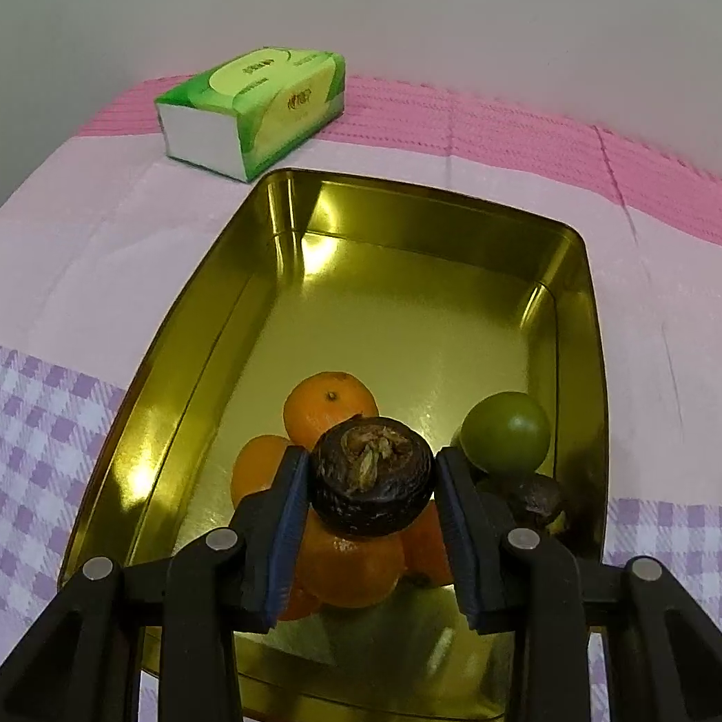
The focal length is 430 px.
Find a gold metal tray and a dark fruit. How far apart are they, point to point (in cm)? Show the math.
Gold metal tray: pixel (450, 300), depth: about 22.9 cm
Dark fruit: pixel (370, 480), depth: about 10.2 cm
Difference in the image plane: about 7.3 cm
Depth difference = 22.9 - 10.2 = 12.7 cm
Straight-line distance = sqrt(difference in the image plane^2 + depth difference^2) = sqrt(7.3^2 + 12.7^2) = 14.6 cm
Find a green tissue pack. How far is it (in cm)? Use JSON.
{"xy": [236, 116], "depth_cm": 23.9}
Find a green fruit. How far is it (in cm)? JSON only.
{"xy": [508, 430], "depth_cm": 15.6}
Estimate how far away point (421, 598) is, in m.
0.15
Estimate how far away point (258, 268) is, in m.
0.23
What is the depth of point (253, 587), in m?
0.07
